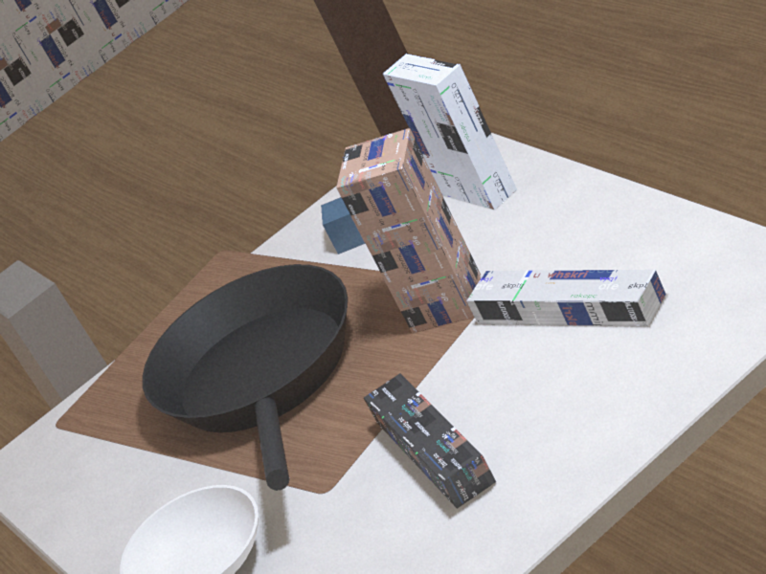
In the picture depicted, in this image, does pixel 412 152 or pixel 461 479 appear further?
pixel 412 152

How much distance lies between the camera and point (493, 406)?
185.0cm

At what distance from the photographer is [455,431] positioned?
5.847ft

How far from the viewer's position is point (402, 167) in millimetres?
1875

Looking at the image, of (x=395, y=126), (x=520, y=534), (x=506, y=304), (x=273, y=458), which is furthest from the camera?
(x=395, y=126)

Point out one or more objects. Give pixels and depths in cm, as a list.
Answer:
- pan (251, 355): 208.4 cm

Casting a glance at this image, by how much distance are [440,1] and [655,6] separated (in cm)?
62.8

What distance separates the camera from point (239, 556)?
177.1cm

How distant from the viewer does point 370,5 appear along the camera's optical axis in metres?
3.350

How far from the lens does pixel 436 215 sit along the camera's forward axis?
1.937 metres

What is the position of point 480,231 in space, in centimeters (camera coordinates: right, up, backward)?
(10.5, 6.0, -209.8)

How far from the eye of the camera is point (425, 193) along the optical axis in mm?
1923

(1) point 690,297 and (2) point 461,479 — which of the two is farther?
(1) point 690,297

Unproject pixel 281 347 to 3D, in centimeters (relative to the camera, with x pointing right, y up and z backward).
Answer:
(-10.9, -6.5, -207.2)

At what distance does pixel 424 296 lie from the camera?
1967mm

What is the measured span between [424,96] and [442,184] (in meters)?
0.139

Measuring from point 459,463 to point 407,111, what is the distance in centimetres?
51.3

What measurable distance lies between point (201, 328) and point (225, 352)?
4.3 cm
